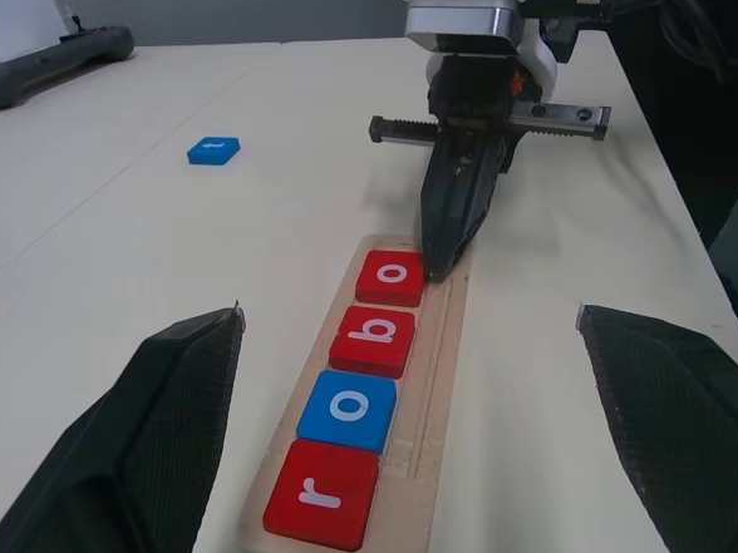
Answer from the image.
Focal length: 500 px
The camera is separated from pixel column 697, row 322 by 0.227 meters.
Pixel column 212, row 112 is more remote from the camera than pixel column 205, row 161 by 0.099 meters.
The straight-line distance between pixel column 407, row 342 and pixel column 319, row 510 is 0.078 meters.
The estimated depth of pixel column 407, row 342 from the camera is 0.210 meters.
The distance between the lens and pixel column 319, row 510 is 0.155 meters.
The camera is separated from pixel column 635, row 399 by 0.083 meters.
